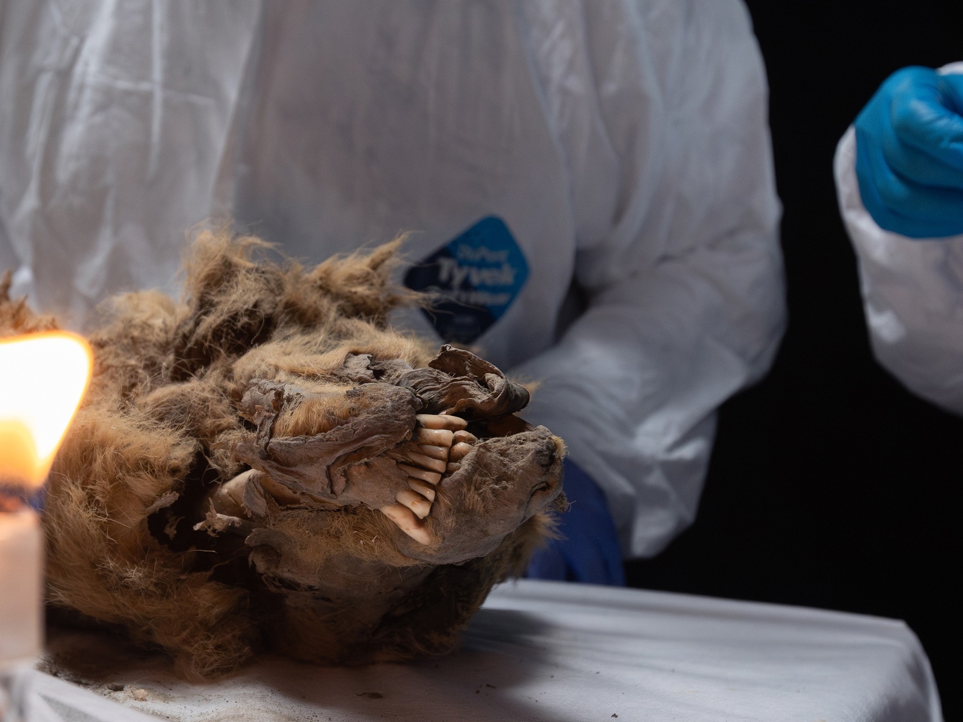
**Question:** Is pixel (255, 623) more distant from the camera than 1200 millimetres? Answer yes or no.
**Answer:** No.

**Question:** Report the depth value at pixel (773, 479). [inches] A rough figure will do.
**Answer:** 51 inches from the camera.

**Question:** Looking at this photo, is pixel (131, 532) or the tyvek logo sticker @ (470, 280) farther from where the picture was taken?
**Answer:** The tyvek logo sticker @ (470, 280) is farther.

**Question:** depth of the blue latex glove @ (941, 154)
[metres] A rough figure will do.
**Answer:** I'd estimate 0.83 metres.

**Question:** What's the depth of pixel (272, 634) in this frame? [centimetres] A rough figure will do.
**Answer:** The camera is 64 centimetres from pixel (272, 634).

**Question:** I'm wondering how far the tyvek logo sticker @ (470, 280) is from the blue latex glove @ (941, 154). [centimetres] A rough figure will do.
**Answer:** Somewhere around 29 centimetres.

